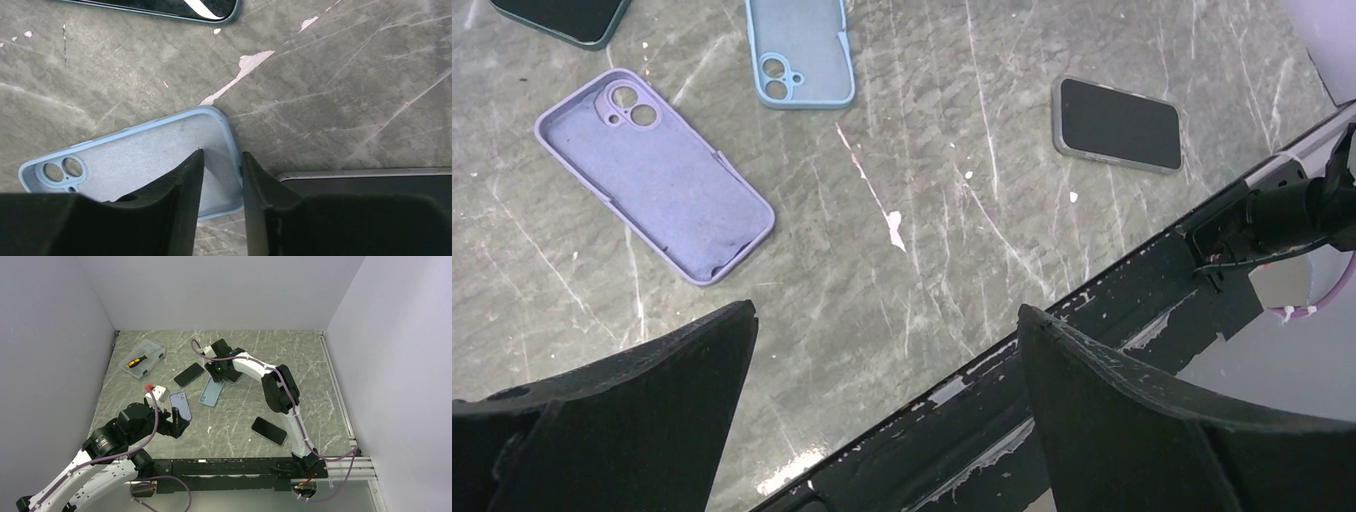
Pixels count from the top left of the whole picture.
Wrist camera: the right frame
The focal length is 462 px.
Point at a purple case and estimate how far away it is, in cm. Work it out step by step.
Position in the image: (665, 182)
Endpoints: (572, 93), (745, 256)
Size in pixels = √((745 − 572)² + (256 − 93)²) = 238 px
Actual size ≈ 15.4 cm
Distance = focal length × actual size ÷ size in pixels = 462 × 15.4 ÷ 238 = 29.9 cm
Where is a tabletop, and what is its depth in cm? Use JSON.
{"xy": [964, 245], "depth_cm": 38.3}
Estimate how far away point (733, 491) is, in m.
0.304
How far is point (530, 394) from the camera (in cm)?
7.4
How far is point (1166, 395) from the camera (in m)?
0.076
